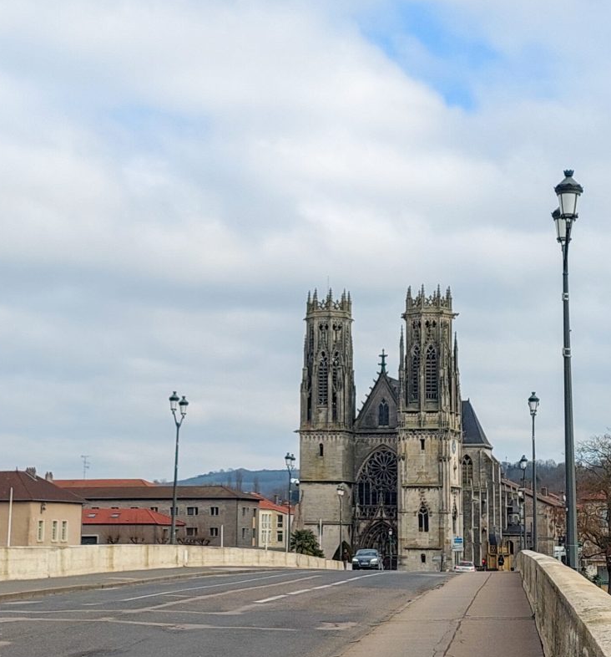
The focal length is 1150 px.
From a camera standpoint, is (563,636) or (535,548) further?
(535,548)

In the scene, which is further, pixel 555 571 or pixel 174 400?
pixel 174 400

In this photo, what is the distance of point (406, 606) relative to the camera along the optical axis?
24.8 m

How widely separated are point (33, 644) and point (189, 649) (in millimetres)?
2000

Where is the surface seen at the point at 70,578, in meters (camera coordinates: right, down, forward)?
(-6.41, 6.82, 31.51)

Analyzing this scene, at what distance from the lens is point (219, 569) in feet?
141

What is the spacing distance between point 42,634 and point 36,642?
3.19 feet

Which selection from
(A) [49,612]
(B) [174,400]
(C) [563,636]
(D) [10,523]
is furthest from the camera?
(D) [10,523]

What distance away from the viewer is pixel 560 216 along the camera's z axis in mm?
19145

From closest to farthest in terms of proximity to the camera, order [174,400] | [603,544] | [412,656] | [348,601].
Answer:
1. [412,656]
2. [348,601]
3. [174,400]
4. [603,544]

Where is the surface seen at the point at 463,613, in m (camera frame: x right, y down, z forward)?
(3.10, 5.56, 22.48)

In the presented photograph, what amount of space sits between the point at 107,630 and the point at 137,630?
1.48 feet

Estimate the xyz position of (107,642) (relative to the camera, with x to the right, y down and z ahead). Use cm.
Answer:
(-265, 419, 1544)

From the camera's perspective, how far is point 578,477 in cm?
6974

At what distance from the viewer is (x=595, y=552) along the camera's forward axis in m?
74.1

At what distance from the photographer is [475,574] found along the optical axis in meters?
49.4

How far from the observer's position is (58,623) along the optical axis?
17698 mm

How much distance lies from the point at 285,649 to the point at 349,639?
195 centimetres

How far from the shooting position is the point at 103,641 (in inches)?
610

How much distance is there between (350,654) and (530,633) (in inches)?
164

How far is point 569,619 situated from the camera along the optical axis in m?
9.80

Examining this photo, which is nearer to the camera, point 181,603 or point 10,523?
point 181,603

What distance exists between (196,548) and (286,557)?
16.7m
